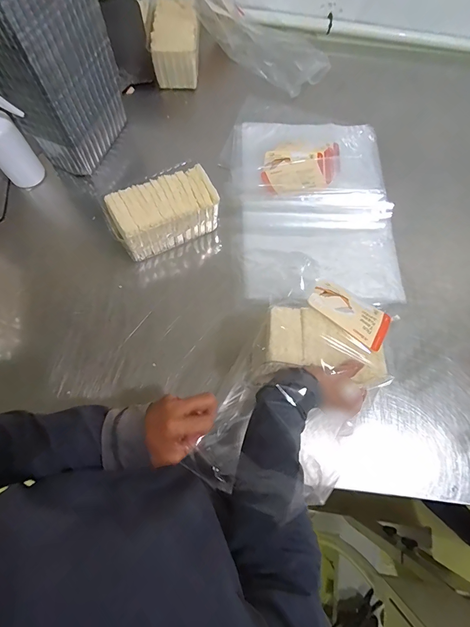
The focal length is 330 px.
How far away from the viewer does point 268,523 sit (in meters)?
0.34

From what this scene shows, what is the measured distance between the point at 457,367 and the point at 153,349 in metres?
0.57

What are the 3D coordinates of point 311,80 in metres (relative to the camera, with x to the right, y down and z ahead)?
(0.184, -0.561, 0.789)

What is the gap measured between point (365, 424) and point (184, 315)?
0.38m

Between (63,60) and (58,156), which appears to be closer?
(63,60)

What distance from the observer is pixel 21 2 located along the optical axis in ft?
1.49

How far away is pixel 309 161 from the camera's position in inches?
28.92

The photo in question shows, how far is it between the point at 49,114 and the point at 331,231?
0.57 metres

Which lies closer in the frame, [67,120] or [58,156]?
[67,120]

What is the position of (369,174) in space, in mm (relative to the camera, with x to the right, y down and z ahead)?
(299, -309, 730)

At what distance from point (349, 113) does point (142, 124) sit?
49.9cm

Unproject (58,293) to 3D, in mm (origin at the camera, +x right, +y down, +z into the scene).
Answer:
(-350, -39, 650)

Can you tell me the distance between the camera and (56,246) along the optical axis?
27.17 inches

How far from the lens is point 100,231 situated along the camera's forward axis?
0.70m

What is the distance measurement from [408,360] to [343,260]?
0.22 metres

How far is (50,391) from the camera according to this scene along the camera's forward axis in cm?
57.2

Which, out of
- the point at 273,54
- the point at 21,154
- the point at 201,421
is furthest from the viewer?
the point at 273,54

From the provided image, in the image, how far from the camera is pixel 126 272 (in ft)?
2.17

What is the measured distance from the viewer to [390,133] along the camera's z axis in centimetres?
75.2

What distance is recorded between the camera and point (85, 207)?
0.71m

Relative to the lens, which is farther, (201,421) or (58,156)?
(58,156)

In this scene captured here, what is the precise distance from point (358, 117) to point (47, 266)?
77.6cm

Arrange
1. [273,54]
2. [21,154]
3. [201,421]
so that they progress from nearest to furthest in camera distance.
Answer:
[201,421] < [21,154] < [273,54]
